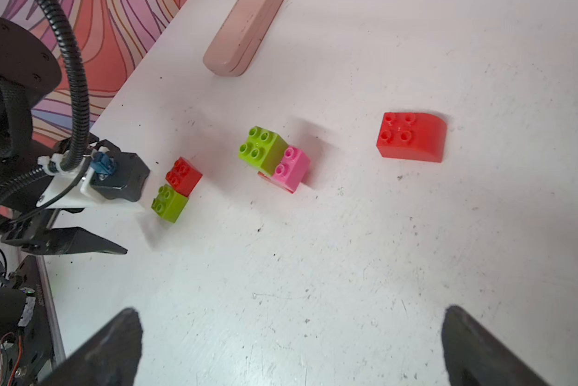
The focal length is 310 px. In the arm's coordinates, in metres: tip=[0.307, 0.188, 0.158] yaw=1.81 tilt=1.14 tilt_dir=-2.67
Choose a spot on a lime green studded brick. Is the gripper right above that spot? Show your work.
Lime green studded brick: at (263, 150)
Spot straight below the gripper: (400, 357)
Gap right in the picture ≈ -0.076 m
Gap up in the picture ≈ 0.139 m
Picture right, in the arm's axes = (cos(yaw), sin(yaw)) = (cos(1.81), sin(1.81)) = (-0.237, 0.972)
Picture up, in the arm's axes = (-sin(yaw), cos(yaw)) = (-0.972, -0.237)
Move = gap right × picture right + gap up × picture up = -0.076 × (-0.237, 0.972) + 0.139 × (-0.972, -0.237) = (-0.117, -0.107) m
Target = tip + move = (0.307, 0.188) + (-0.117, -0.107) = (0.190, 0.081) m
Distance to move = √((-0.117)² + (-0.107)²) = 0.159 m
Lined up (within 0.02 m)? 0.159 ≥ 0.02, so no
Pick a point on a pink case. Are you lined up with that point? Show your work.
Pink case: at (229, 53)
Spot straight below the gripper: (400, 357)
Gap right in the picture ≈ -0.161 m
Gap up in the picture ≈ 0.335 m
Picture right, in the arm's axes = (cos(yaw), sin(yaw)) = (cos(1.81), sin(1.81)) = (-0.237, 0.972)
Picture up, in the arm's axes = (-sin(yaw), cos(yaw)) = (-0.972, -0.237)
Move = gap right × picture right + gap up × picture up = -0.161 × (-0.237, 0.972) + 0.335 × (-0.972, -0.237) = (-0.287, -0.236) m
Target = tip + move = (0.307, 0.188) + (-0.287, -0.236) = (0.020, -0.048) m
Distance to move = √((-0.287)² + (-0.236)²) = 0.372 m
Lined up (within 0.02 m)? 0.372 ≥ 0.02, so no
